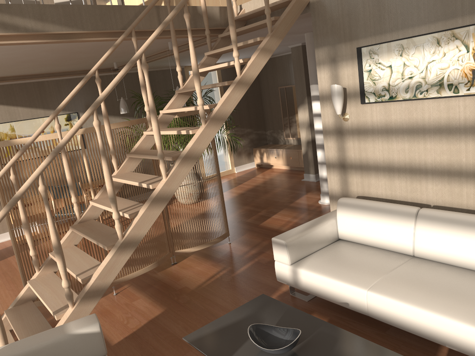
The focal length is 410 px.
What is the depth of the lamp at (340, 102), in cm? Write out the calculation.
Edges: (340, 85), (344, 120)
Actual size ~ 32.9 cm
Apparent size = sqrt((344 - 340)**2 + (120 - 85)**2) = 35 px
Distance = focal length * actual size / apparent size = 410 * 32.9 / 35 = 385.4 cm
